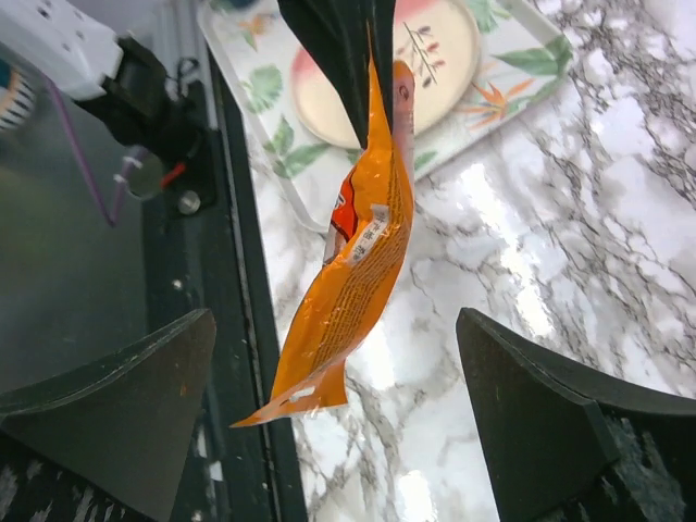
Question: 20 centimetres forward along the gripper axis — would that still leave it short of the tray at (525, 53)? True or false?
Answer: True

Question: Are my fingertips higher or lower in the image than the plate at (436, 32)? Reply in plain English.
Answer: The fingertips are lower in the image.

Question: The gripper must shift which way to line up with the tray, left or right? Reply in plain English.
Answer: Right for the tray.

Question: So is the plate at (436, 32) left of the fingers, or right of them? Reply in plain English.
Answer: The plate at (436, 32)? right.

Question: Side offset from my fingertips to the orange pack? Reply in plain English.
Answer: I'd say 0.3 centimetres right.

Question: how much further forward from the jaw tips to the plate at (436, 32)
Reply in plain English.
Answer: Approx. 39.2 centimetres.

